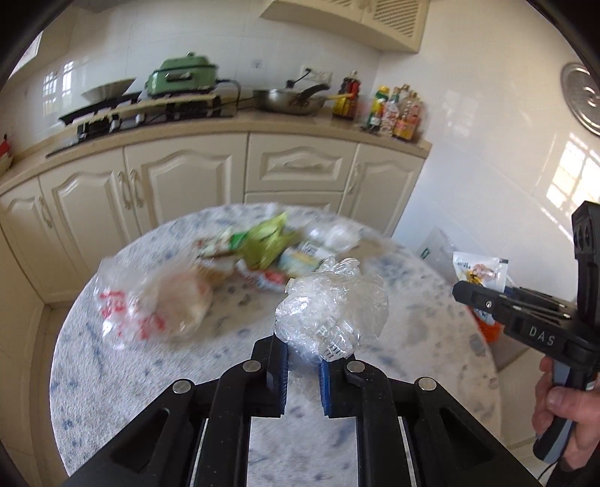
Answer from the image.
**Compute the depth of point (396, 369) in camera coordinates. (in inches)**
8.9 in.

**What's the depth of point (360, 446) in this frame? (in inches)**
1.8 in.

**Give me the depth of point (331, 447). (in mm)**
158 mm.

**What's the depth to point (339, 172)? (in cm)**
85.7 cm.

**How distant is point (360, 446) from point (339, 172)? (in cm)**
91.2 cm.

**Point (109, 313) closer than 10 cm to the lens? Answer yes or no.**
No.

